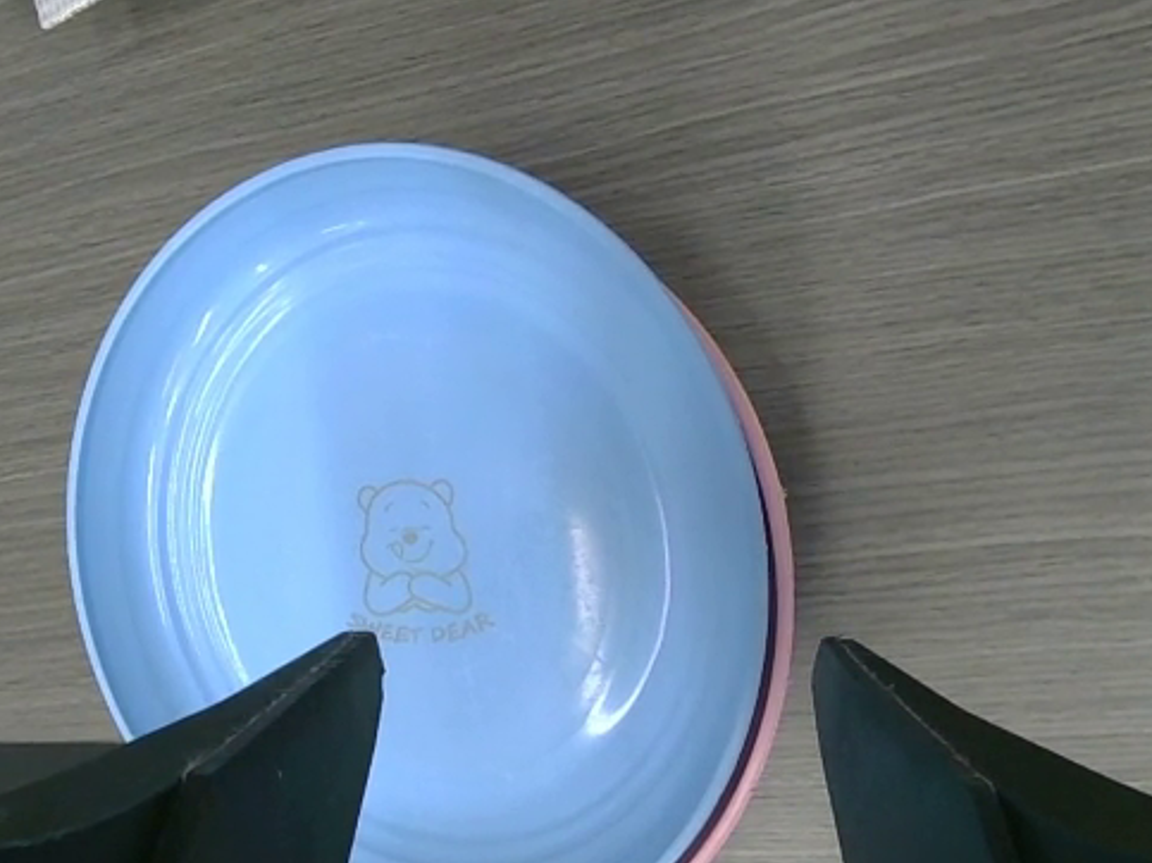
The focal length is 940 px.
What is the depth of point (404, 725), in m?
0.26
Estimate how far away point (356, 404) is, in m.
0.25
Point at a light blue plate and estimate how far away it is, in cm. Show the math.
Position in the image: (397, 401)
Edge pixels: (143, 273), (715, 807)
Apparent size = √((715 − 143)² + (807 − 273)²) = 783 px
Physical size ≈ 19.3 cm
Distance from the camera = focal length × physical size ÷ apparent size = 940 × 19.3 ÷ 783 = 23.2 cm
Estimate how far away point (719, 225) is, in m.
0.25
